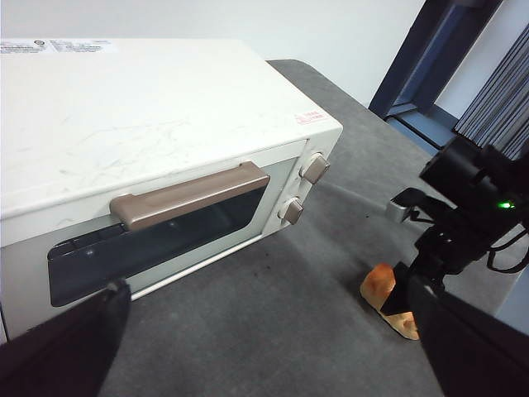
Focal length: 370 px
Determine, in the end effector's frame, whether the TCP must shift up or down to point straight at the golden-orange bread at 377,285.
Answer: You'd move down.
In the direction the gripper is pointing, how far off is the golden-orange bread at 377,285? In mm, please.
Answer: About 333 mm.
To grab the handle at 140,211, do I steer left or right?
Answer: My answer: left.
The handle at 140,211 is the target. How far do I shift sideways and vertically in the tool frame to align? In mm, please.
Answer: You'd move 92 mm to the left and 29 mm down.
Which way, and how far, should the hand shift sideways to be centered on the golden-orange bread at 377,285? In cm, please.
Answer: Roughly 14.4 cm to the right.
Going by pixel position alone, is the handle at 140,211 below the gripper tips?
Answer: No.
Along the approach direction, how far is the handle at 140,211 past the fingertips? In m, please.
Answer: Around 0.138 m forward.
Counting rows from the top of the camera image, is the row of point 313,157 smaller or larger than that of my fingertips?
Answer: The row number is smaller for point 313,157.
